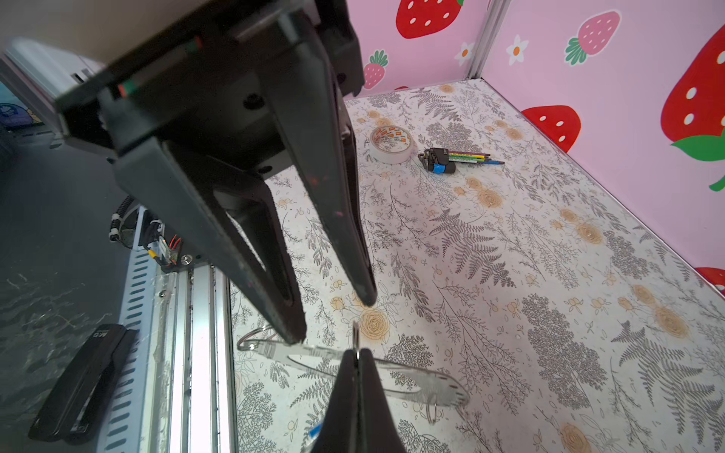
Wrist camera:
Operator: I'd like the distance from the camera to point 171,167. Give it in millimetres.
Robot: The depth is 77 millimetres.
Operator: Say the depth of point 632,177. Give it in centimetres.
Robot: Roughly 48.9 centimetres from the viewpoint.
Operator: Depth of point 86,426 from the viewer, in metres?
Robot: I'd estimate 0.263 metres.
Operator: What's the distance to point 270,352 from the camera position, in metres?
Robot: It's about 0.320 metres away.
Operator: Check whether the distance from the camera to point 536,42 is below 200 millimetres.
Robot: no
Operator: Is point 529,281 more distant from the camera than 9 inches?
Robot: yes
